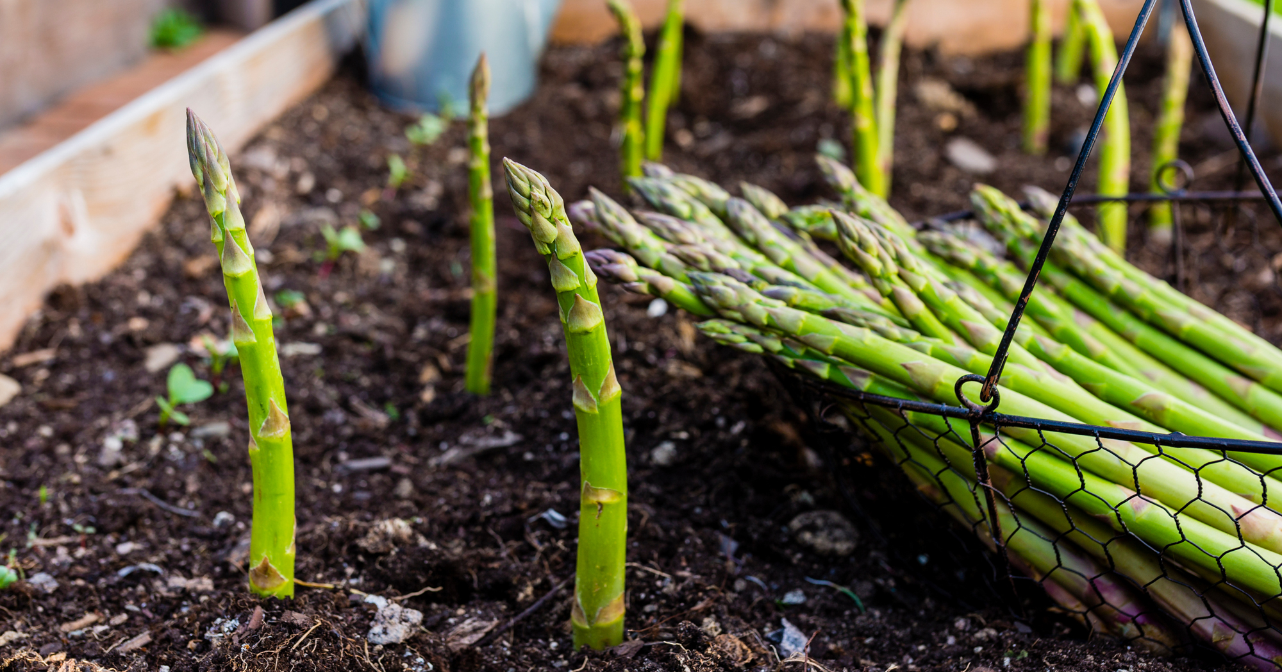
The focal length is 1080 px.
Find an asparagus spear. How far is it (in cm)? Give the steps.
Location: (587, 409)
Opposite edges: (545, 178), (614, 644)
Apparent span = √((614 − 545)² + (644 − 178)²) = 471 px
Real span ≈ 16.5 cm
Distance from the camera = focal length × real span ÷ apparent span = 1080 × 16.5 ÷ 471 = 37.8 cm
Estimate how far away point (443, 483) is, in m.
0.523
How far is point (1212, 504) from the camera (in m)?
0.382
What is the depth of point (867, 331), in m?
0.422
